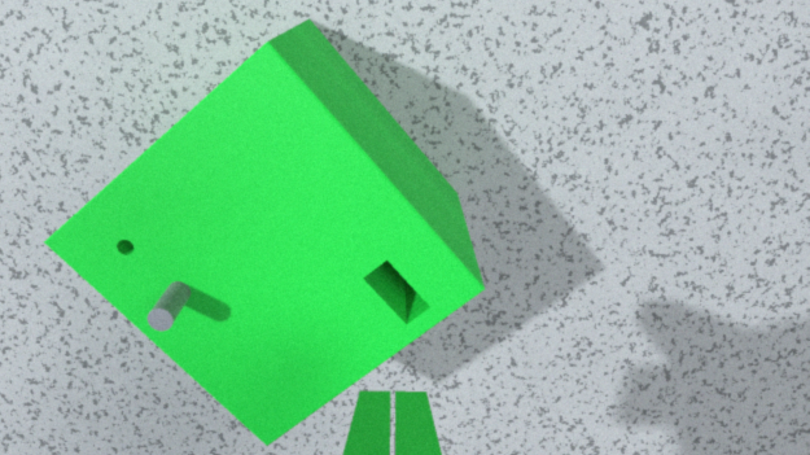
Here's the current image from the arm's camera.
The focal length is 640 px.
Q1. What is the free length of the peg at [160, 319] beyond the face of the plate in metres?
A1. 0.014 m

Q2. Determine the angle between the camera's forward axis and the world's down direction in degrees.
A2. 22 deg

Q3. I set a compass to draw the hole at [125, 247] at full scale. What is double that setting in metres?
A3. 0.004 m

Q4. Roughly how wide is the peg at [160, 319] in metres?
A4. 0.006 m

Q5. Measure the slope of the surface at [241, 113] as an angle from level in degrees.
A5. 0 deg

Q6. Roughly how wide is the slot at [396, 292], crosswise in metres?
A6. 0.008 m

